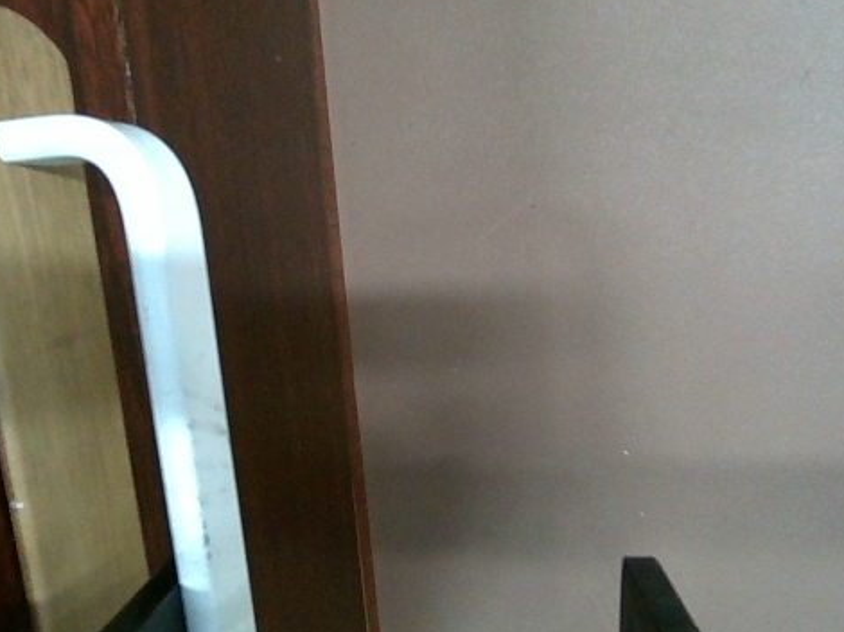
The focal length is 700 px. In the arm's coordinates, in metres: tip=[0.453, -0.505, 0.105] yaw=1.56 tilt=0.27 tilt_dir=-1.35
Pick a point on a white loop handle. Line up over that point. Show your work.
White loop handle: pixel (176, 433)
Going straight down, the gripper lands at: (511, 445)
Error right in the picture ≈ -0.028 m
Error up in the picture ≈ 0.052 m
Picture right, in the arm's axes = (cos(yaw), sin(yaw)) = (cos(1.56), sin(1.56)) = (0.011, 1.000)
Picture up, in the arm's axes = (-sin(yaw), cos(yaw)) = (-1.000, 0.011)
Move = error right × picture right + error up × picture up = -0.028 × (0.011, 1.000) + 0.052 × (-1.000, 0.011) = (-0.052, -0.027) m
New position = tip + move = (0.453, -0.505) + (-0.052, -0.027) = (0.401, -0.532) m
Distance to move = √((-0.052)² + (-0.027)²) = 0.059 m
Lined up before the move (within 0.02 m)? 0.059 ≥ 0.02, so no
